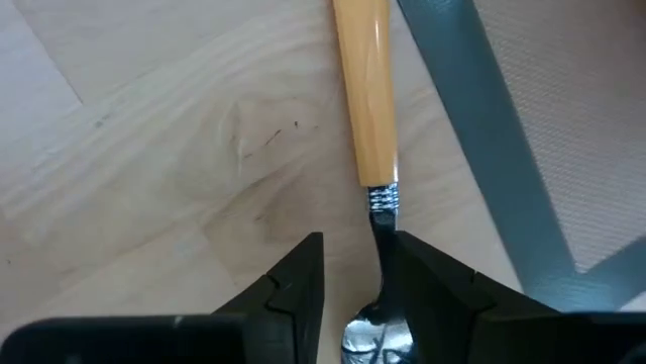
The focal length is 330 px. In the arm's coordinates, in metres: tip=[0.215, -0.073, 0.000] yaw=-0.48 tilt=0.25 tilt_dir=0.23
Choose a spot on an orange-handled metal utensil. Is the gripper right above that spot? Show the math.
Orange-handled metal utensil: at (368, 112)
Spot straight below the gripper: (347, 232)
Error right in the image ≈ 0.005 m
Error up in the image ≈ 0.042 m
Image right, in the arm's axes = (cos(yaw), sin(yaw)) = (cos(-0.48), sin(-0.48)) = (0.887, -0.462)
Image up, in the arm's axes = (-sin(yaw), cos(yaw)) = (0.462, 0.887)
Move = error right * image right + error up * image up = 0.005 * (0.887, -0.462) + 0.042 * (0.462, 0.887) = (0.024, 0.035) m
Target = tip + move = (0.215, -0.073) + (0.024, 0.035) = (0.239, -0.038) m
Distance to move = sqrt(0.024^2 + 0.035^2) = 0.042 m
Lined up (within 0.02 m)? 0.042 >= 0.02, so no
